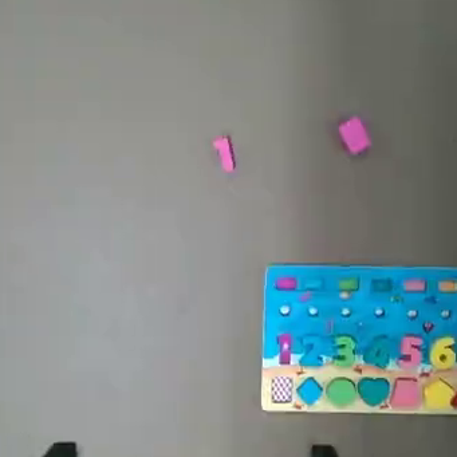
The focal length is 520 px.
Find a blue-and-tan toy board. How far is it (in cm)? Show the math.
Position in the image: (359, 338)
Edges: (454, 412), (456, 268)
Apparent size = √((456 - 454)² + (412 - 268)²) = 144 px
Physical size ≈ 17.7 cm
Depth = focal length · physical size / apparent size = 520 · 17.7 / 144 = 63.9 cm
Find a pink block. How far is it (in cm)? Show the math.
Position in the image: (353, 132)
Edges: (346, 121), (362, 152)
Apparent size = √((362 - 346)² + (152 - 121)²) = 35 px
Physical size ≈ 3.6 cm
Depth = focal length · physical size / apparent size = 520 · 3.6 / 35 = 53.5 cm
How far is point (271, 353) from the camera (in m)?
0.61
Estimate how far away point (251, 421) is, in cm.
63.2
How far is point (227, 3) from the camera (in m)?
0.53
